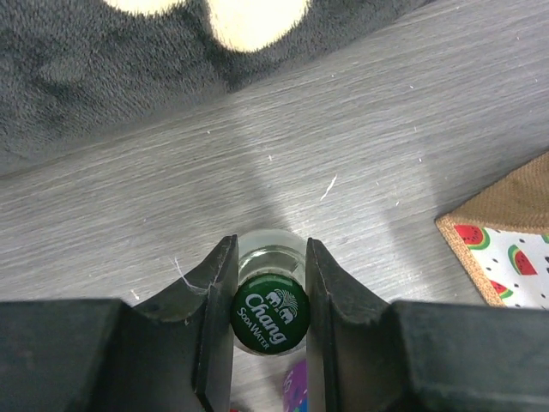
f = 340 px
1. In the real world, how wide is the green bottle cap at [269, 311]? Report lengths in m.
About 0.016 m.
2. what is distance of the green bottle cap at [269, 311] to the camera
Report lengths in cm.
About 10.8 cm.
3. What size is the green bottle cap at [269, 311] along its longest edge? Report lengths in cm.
About 2.6 cm.
